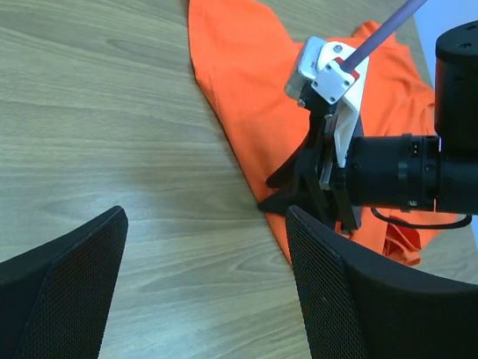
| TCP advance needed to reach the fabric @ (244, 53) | 11.2 in |
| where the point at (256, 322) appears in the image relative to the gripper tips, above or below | below |
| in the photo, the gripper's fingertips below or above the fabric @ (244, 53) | below |
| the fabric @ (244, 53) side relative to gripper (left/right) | right |
